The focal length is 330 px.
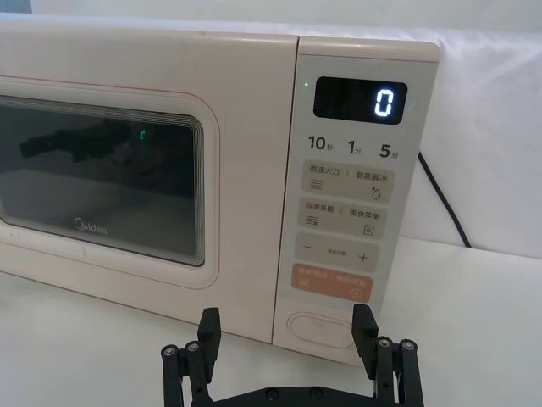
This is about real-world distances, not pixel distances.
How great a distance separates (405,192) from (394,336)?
0.18 m

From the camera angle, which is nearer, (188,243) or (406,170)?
(406,170)

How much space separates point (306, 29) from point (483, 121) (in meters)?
0.27

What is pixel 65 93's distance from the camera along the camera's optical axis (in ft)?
0.83

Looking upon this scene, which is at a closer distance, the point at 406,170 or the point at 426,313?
the point at 406,170

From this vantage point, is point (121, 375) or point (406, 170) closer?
point (406, 170)

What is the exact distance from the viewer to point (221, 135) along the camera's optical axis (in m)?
0.23

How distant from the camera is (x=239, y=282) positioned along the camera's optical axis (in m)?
0.27

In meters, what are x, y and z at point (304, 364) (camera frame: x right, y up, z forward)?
(0.027, -0.134, 0.286)

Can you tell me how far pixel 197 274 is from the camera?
0.933 feet

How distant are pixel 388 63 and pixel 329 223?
0.11m

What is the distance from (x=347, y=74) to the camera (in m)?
0.20

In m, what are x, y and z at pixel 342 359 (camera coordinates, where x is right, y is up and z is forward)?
(0.057, -0.124, 0.272)

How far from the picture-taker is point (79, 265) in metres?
0.32

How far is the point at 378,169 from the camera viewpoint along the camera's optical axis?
21.1 cm

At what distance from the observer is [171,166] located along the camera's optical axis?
0.851 ft

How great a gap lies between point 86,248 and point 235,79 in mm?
217

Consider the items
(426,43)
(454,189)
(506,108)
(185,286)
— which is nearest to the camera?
(426,43)

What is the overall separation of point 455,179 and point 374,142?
340mm

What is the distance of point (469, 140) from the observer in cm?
45.4

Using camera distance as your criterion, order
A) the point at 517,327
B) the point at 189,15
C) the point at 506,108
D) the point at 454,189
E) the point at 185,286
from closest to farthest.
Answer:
the point at 185,286, the point at 517,327, the point at 506,108, the point at 454,189, the point at 189,15

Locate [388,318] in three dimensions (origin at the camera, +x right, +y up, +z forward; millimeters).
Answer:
(122, -116, 353)

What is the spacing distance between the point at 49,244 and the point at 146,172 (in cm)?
14.5
